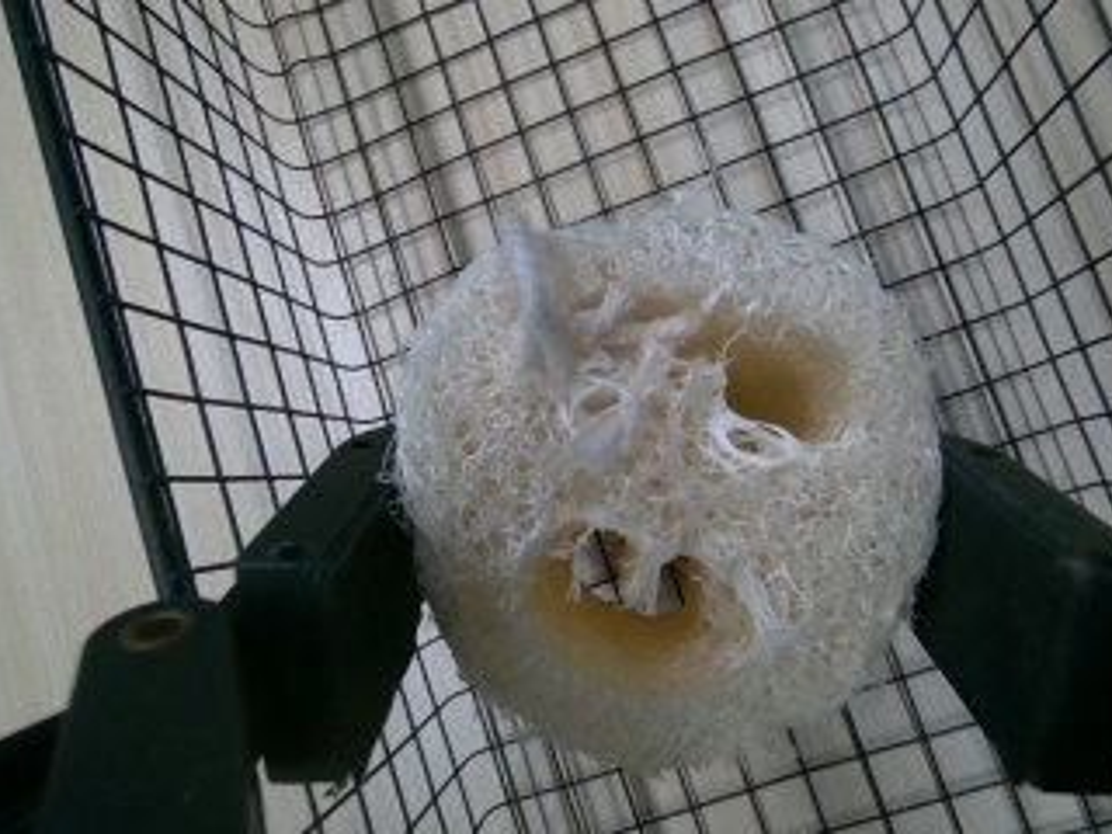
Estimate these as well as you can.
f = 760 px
How wide should I open the fingers to get around the pale round loofah sponge at pixel [672, 436]? Use centimeters.
5.6
Guess how far the pale round loofah sponge at pixel [672, 436] is from the lens. Use centimeters.
7.6
